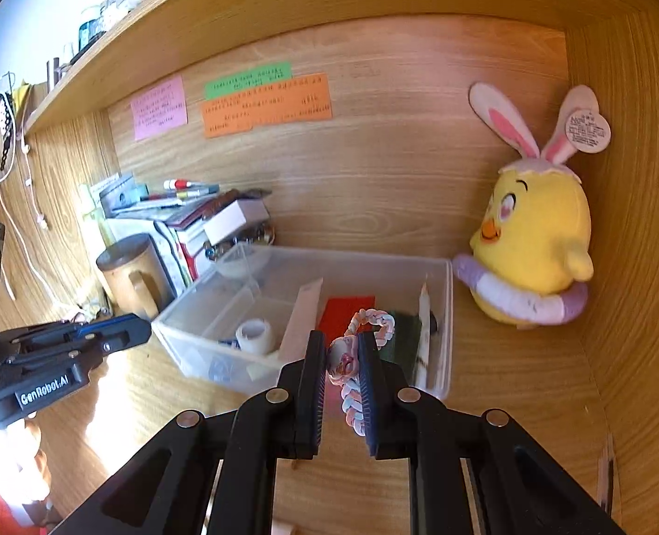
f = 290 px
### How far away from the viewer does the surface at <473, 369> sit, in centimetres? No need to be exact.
about 24 centimetres

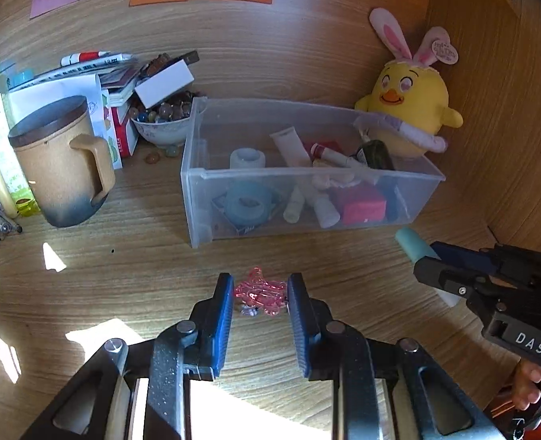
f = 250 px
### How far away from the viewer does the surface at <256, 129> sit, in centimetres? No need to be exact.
about 30 centimetres

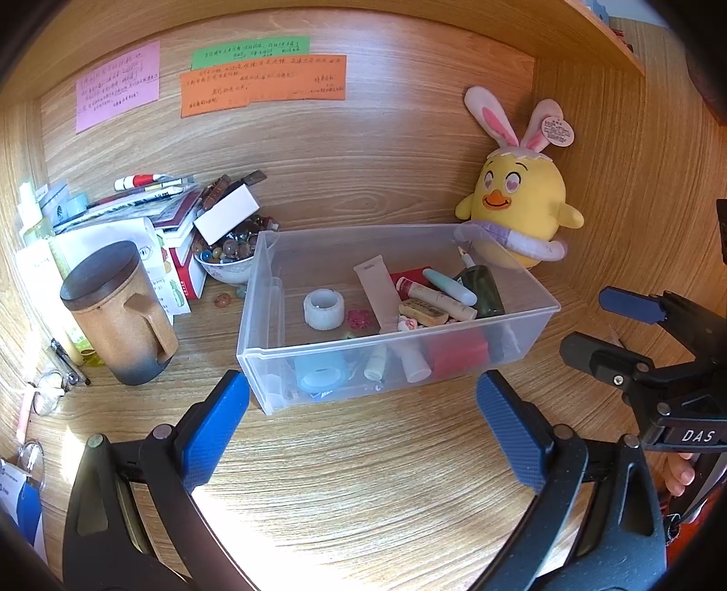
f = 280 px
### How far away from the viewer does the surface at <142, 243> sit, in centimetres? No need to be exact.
about 20 centimetres

